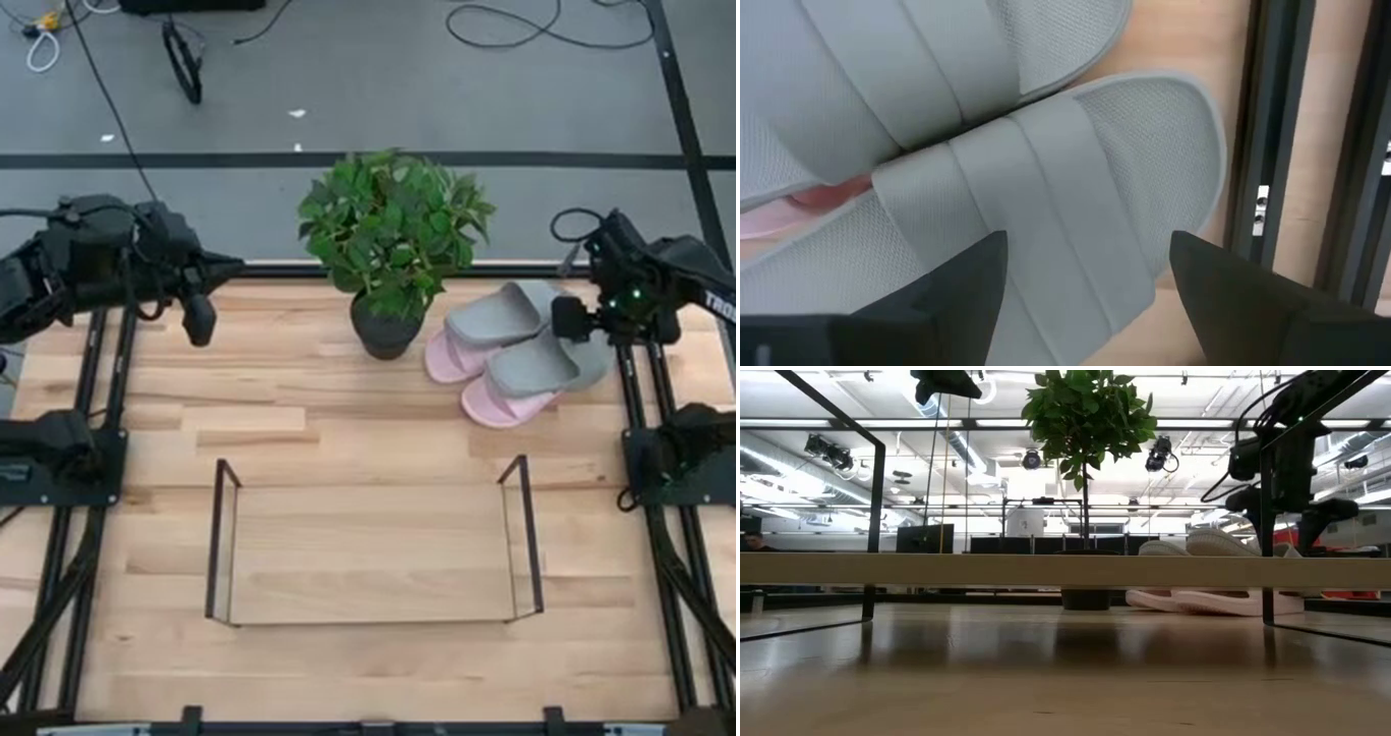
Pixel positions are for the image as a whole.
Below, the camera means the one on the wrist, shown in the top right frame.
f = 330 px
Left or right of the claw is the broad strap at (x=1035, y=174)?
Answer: Left.
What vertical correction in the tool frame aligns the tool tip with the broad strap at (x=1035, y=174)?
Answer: 17 millimeters up.
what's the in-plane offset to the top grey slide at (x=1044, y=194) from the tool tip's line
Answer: 17 millimeters to the left; 10 millimeters up.
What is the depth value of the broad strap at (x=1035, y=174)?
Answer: 121 millimeters.
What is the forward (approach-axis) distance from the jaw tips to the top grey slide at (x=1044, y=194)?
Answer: 19 millimeters.
